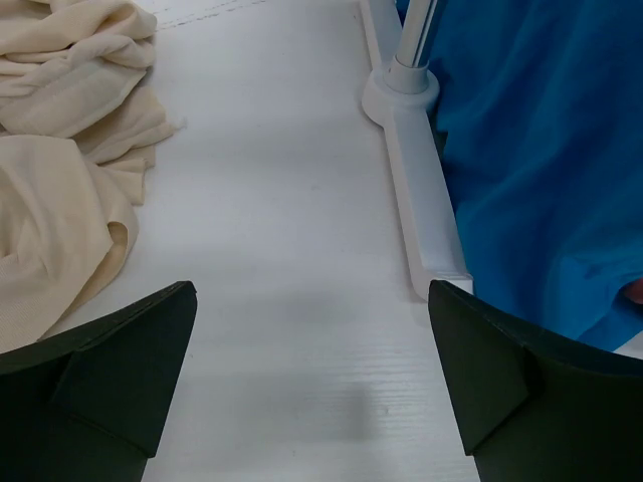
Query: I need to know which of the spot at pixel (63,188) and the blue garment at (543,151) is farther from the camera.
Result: spot at pixel (63,188)
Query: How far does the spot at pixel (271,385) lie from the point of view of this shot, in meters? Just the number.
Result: 0.203
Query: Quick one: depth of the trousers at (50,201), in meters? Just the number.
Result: 0.253
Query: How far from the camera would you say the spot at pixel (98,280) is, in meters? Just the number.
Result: 0.229
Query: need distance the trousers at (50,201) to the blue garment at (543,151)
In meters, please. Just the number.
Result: 0.291
